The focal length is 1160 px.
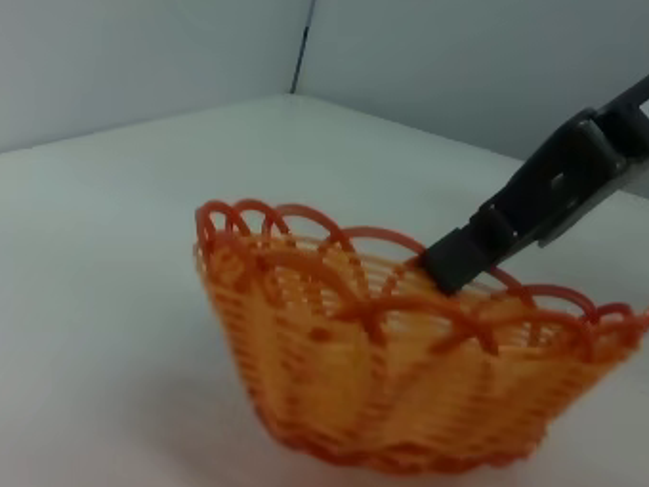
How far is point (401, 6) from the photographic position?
2.884 ft

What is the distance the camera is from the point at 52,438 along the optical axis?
0.362 metres

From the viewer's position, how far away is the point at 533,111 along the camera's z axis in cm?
86.2

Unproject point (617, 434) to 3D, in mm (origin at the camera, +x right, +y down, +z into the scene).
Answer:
(109, 72, 461)

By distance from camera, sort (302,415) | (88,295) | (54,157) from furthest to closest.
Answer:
(54,157) > (88,295) > (302,415)

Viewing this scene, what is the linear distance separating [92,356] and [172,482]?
0.081 m

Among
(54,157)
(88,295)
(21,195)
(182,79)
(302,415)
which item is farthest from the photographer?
(182,79)

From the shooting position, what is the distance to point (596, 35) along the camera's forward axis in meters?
0.835

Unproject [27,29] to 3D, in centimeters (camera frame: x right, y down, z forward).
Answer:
(-15.7, -11.4, 60.3)

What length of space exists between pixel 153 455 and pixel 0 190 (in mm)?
239

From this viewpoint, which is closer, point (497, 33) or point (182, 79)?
point (182, 79)

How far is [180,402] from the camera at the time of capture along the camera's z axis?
40.4 cm

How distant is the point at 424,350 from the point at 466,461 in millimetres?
67

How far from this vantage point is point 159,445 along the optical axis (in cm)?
37.4

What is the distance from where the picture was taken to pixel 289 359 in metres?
0.343

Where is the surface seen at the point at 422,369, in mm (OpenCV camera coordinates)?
(27, 35, 334)

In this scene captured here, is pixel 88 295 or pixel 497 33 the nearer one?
pixel 88 295

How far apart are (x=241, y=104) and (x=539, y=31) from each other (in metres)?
0.218

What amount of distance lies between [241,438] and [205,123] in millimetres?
410

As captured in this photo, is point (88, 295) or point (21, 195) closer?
point (88, 295)

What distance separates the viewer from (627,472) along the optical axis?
433 mm

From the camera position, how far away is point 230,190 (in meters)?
0.641

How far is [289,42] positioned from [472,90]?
0.142 m
